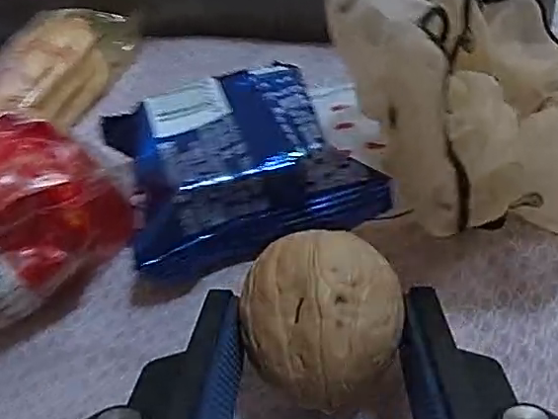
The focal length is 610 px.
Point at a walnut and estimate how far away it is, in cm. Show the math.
Location: (321, 295)
Endpoints: (273, 383), (368, 244)
Size in pixels = √((368 − 273)² + (383 − 244)²) = 168 px
Actual size ≈ 3.2 cm
Distance from the camera = focal length × actual size ÷ size in pixels = 610 × 3.2 ÷ 168 = 11.6 cm
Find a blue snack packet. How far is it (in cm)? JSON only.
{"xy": [233, 161], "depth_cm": 15.0}
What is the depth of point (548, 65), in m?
0.164
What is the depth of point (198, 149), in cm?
15.7
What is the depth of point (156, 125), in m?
0.164
